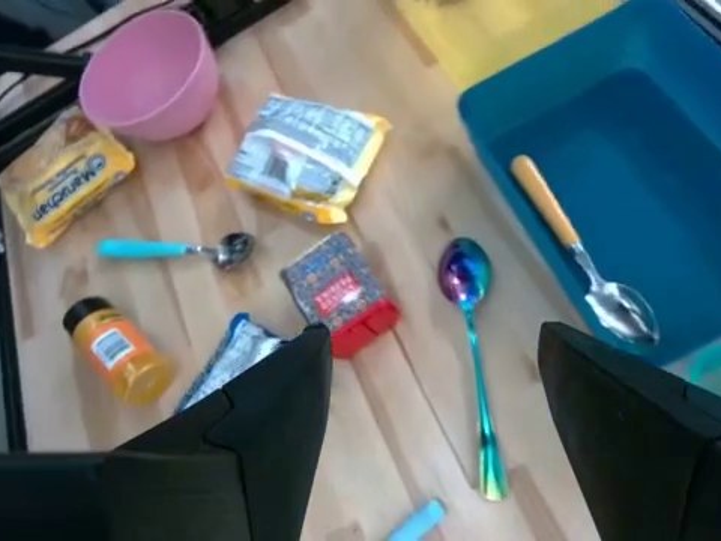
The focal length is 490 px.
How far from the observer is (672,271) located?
35.3cm

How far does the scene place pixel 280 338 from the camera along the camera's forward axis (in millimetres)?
406

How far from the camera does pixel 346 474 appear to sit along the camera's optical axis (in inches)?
15.04

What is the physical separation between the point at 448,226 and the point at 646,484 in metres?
0.36

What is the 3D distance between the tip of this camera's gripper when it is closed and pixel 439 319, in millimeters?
297

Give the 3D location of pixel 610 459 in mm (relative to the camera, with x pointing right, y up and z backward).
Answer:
(44, -33, -82)

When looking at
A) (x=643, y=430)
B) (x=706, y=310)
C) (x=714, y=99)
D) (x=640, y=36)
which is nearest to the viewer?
(x=643, y=430)

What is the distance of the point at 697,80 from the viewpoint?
37.8 cm

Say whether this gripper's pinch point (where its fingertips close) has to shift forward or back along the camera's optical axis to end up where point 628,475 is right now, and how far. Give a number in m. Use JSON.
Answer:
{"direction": "back", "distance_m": 0.030}

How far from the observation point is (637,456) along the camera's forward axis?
0.247ft

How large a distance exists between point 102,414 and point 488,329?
36.2 cm

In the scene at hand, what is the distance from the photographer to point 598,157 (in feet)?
1.32

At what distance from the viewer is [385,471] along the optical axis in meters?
0.37

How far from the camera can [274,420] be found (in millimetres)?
74

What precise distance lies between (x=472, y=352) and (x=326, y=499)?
0.16 metres

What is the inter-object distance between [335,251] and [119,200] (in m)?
0.30

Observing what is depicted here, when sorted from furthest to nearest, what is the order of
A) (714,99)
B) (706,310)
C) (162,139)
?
(162,139) → (714,99) → (706,310)

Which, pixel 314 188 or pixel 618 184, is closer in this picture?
pixel 618 184

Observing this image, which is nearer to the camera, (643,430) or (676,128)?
(643,430)

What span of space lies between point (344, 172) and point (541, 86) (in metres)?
0.19

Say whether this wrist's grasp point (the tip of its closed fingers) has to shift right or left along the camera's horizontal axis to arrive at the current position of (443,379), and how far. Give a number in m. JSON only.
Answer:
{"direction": "right", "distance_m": 0.047}

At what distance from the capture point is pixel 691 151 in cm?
37.9

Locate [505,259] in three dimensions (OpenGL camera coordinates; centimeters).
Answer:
(12.1, 0.9, -40.0)

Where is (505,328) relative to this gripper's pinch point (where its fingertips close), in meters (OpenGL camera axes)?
(0.095, -0.027, -0.272)

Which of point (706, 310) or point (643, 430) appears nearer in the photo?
point (643, 430)

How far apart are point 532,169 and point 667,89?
14.0cm

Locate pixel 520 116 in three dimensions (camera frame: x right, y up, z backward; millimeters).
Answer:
(144, 139, -431)
